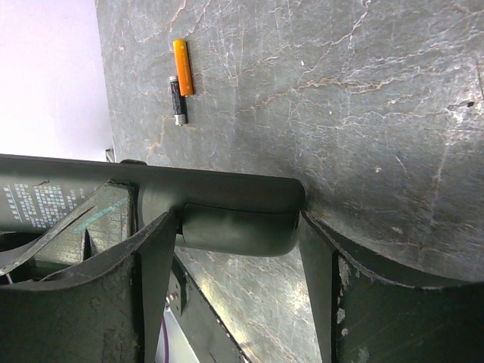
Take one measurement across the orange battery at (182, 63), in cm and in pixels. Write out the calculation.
True span ≈ 4.3 cm
Edge pixels: (179, 39), (187, 94)
Span in the image = √((187 − 179)² + (94 − 39)²) = 56 px
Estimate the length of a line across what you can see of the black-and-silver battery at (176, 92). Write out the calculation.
True span ≈ 4.2 cm
Edge pixels: (174, 75), (181, 125)
Span in the image = √((181 − 174)² + (125 − 75)²) = 50 px
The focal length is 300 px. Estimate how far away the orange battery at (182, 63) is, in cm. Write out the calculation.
Distance from the camera = focal length × true span ÷ span in the image = 300 × 4.3 ÷ 56 = 23.0 cm
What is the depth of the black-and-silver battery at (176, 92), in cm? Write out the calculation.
Distance from the camera = focal length × true span ÷ span in the image = 300 × 4.2 ÷ 50 = 25.2 cm
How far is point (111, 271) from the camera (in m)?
0.076
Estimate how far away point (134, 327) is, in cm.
8.8
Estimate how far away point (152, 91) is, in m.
0.325
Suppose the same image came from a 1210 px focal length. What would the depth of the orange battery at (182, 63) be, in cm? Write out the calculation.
Distance from the camera = focal length × true span ÷ span in the image = 1210 × 4.3 ÷ 56 = 92.9 cm
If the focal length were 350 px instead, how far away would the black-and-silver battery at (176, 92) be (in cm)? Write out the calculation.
Distance from the camera = focal length × true span ÷ span in the image = 350 × 4.2 ÷ 50 = 29.4 cm
